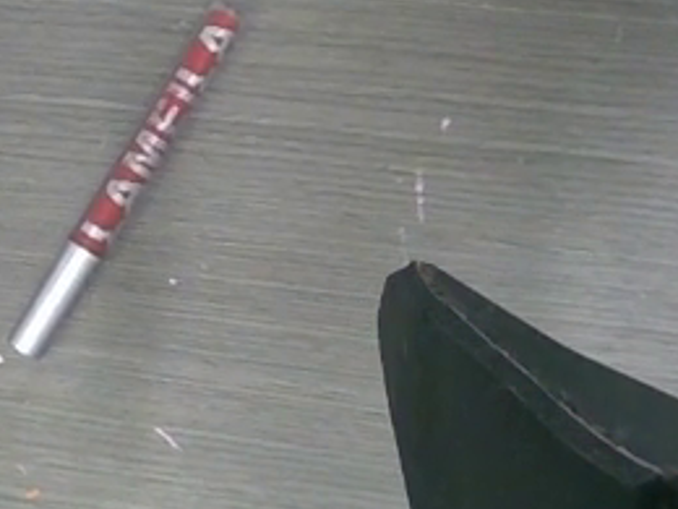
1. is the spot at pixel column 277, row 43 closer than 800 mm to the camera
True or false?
True.
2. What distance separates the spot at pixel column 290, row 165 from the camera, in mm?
375
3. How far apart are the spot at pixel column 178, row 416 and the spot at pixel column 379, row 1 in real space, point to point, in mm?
152
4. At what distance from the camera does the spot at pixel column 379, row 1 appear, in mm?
378
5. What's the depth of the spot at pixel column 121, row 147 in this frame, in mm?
373
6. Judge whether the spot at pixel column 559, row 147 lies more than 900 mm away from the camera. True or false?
False.
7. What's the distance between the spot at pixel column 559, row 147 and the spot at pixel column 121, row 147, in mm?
142
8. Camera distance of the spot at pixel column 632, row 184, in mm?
382
